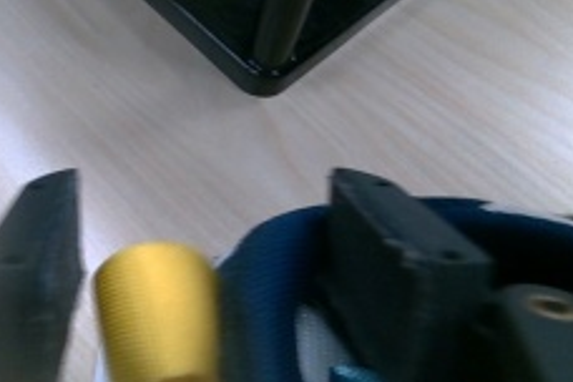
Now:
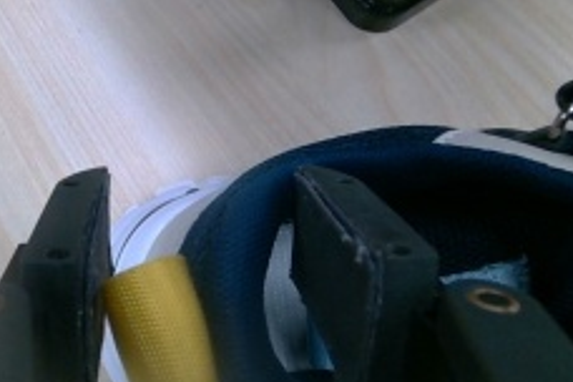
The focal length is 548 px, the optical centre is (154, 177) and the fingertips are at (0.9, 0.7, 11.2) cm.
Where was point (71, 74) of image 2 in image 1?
out of view
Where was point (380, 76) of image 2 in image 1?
[277, 136]
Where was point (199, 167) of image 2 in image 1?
[110, 237]
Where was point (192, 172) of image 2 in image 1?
[102, 243]
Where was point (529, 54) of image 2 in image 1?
[403, 105]
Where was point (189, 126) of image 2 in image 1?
[96, 199]
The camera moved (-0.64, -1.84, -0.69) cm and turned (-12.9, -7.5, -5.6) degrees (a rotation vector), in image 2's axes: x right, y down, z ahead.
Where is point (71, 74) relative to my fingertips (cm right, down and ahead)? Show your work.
In image 1: out of view, so can't triangulate
Depth ≈ 21.0 cm
Right of the camera = (x - centre x) · depth / focal length = (71 - 154) · 21.0 / 548 = -3.2 cm
Down from the camera = (y - centre y) · depth / focal length = (74 - 177) · 21.0 / 548 = -3.9 cm
Offset = (right, down, depth) - fingertips = (-3.2, -3.9, 21.0) - (0.9, 0.7, 11.2) = (-4.1, -4.6, 9.8) cm
If I closed now, would that point be between the fingertips? no
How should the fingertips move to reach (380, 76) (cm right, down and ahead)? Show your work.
In image 1: (277, 136)
Lens distortion: small
Without the rotation = (277, 136) rotated by (12.9, 7.5, 5.6) degrees = (372, 20)
Parallax in y = 20 - 76 = -56 px
Pixels from centre = 20 - 177 = -157 px
Depth = (focal length · move down - pixels from centre · move ahead) / parallax = (548 · (-1.84) - (-157) · (-0.69)) / (-56) = (-1008.32 - 108.33) / (-56) = -1116.65 / (-56) = 19.9 cm
Right of the camera = (x - centre x) · depth / focal length = (380 - 154) · 19.9 / 548 = 8.2 cm
Down from the camera = (y - centre y) · depth / focal length = (76 - 177) · 19.9 / 548 = -3.7 cm
Offset = (right, down, depth) - fingertips = (8.2, -3.7, 19.9) - (0.9, 0.7, 11.2) = (7.3, -4.4, 8.7) cm
If I closed now, would that point be between the fingertips? no
